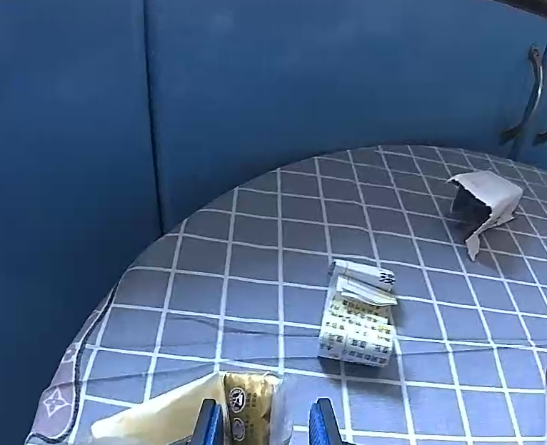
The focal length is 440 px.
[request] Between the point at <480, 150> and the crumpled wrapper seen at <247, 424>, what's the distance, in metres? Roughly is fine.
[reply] 0.38 metres.
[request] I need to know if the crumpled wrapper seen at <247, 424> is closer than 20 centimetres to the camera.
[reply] Yes.
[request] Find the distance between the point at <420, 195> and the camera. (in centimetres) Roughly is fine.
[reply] 29 centimetres.
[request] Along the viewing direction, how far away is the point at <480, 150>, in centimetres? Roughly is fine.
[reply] 40 centimetres.
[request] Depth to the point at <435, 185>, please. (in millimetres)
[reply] 305 millimetres.
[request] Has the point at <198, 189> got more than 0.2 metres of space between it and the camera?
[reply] Yes.
